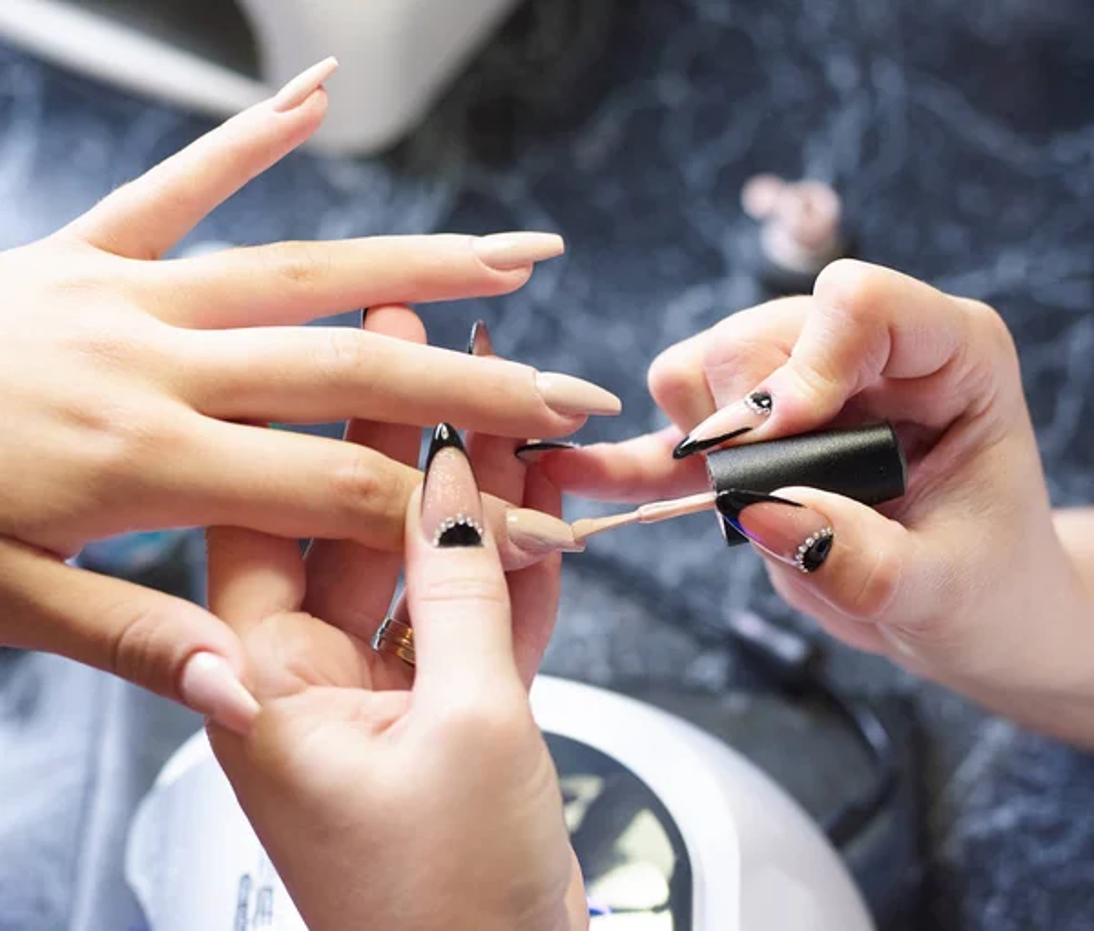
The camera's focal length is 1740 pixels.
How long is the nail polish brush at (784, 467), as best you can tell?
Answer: About 6.3 centimeters.
